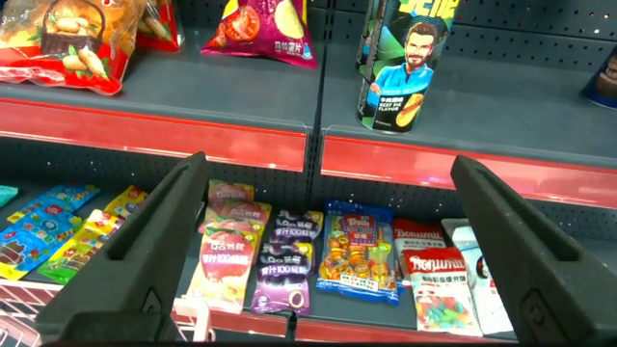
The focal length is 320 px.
the green-black can near column 405, row 63 observed depth	28.0 cm.
pixel column 210, row 151 observed depth	31.9 cm.
pixel column 254, row 103 observed depth	34.7 cm.
pixel column 290, row 67 observed depth	44.0 cm.
pixel column 147, row 40 observed depth	44.9 cm.
pixel column 293, row 164 observed depth	31.7 cm.
estimated depth of pixel column 421, row 181	31.7 cm.
